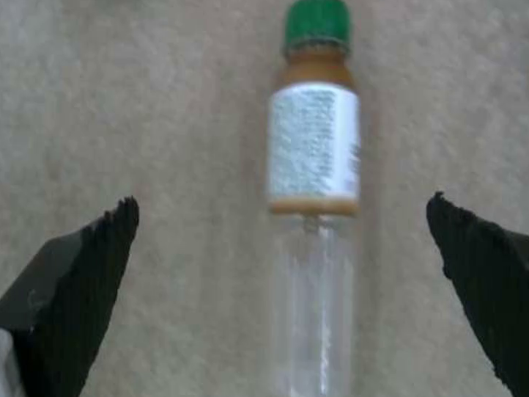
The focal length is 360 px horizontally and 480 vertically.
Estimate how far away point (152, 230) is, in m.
0.262
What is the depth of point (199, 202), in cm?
25.6
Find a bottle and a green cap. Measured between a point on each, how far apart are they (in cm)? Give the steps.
Bottle: pixel (313, 127), depth ≈ 19.9 cm
Green cap: pixel (318, 17), depth ≈ 20.6 cm
Offset in the image plane ≈ 5.0 cm
Depth offset = 20.6 - 19.9 = 0.7 cm
Total distance = √(offset in the image plane² + depth offset²) = √(5.0² + 0.7²) = 5.0 cm
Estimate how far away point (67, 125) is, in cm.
27.6
